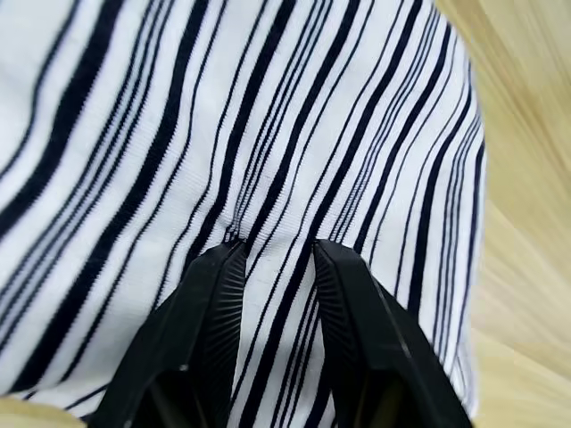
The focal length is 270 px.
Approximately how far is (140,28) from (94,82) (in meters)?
0.021

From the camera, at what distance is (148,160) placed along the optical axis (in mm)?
82

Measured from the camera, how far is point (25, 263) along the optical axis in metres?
0.067

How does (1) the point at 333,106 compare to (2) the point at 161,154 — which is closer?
(2) the point at 161,154

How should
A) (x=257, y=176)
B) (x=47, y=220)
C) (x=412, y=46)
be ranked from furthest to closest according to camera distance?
(x=412, y=46) → (x=257, y=176) → (x=47, y=220)

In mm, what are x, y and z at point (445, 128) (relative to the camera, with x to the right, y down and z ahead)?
(80, -51, 136)

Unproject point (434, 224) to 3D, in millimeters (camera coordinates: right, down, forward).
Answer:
(72, -3, 131)

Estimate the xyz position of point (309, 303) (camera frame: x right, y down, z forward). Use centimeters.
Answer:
(0.9, 2.8, 10.4)

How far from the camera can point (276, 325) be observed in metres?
0.100

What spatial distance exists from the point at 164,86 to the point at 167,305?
0.222 feet

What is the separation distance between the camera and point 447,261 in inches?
5.28

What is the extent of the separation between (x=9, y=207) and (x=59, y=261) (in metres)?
0.018

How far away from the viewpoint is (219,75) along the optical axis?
85 mm

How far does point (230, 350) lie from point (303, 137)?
0.078 m

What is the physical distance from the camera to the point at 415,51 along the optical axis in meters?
0.121

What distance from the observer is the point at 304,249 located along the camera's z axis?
0.339 ft

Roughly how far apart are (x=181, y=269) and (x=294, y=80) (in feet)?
0.255

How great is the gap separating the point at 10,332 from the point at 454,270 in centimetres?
16.8

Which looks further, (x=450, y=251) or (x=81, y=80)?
(x=450, y=251)

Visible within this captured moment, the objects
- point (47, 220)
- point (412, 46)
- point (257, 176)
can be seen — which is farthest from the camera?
point (412, 46)

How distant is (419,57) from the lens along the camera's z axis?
0.407 ft

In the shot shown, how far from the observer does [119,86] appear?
0.260 feet
